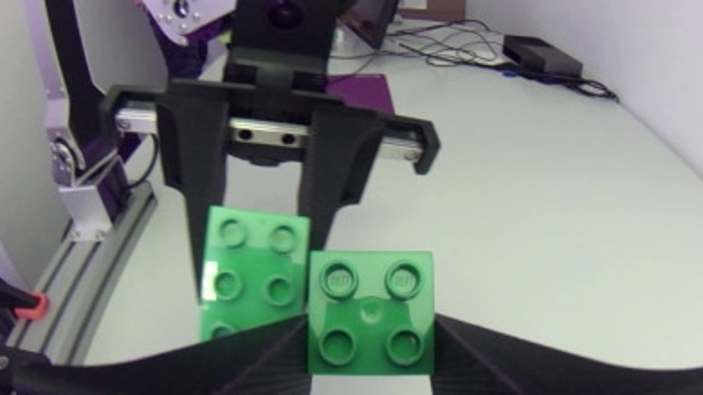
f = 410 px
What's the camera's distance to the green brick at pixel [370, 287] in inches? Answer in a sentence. The camera is separated from the green brick at pixel [370, 287] by 4.1 inches.
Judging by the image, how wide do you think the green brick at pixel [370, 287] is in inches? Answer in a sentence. Side to side, the width of the green brick at pixel [370, 287] is about 1.3 inches.
